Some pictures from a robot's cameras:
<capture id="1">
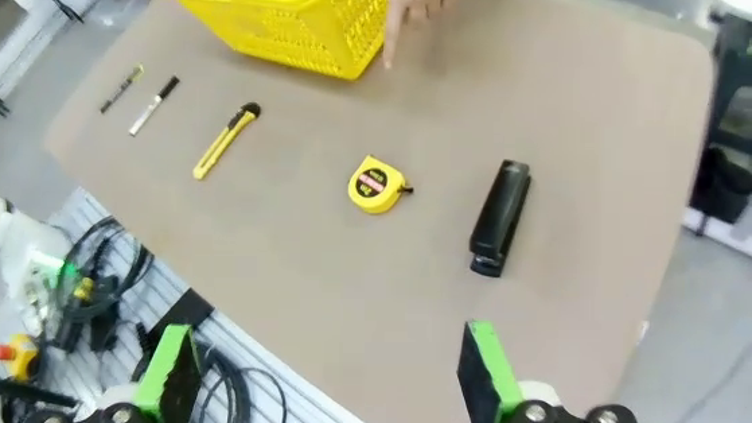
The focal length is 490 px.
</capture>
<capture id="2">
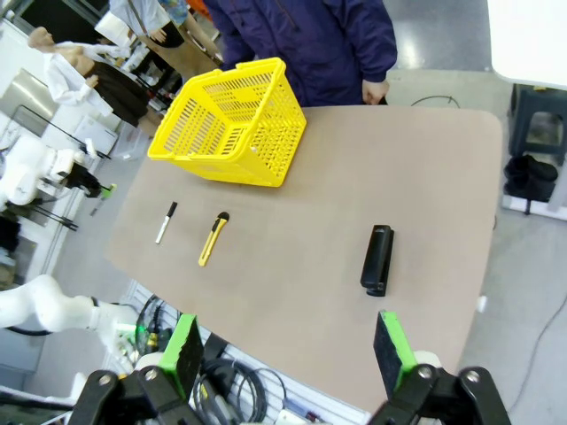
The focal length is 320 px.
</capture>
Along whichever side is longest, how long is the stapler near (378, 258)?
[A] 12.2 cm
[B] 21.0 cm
A
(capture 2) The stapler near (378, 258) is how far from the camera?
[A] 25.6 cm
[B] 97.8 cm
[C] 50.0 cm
C
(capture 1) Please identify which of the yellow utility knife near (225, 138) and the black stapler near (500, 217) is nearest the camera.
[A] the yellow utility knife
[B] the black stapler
B
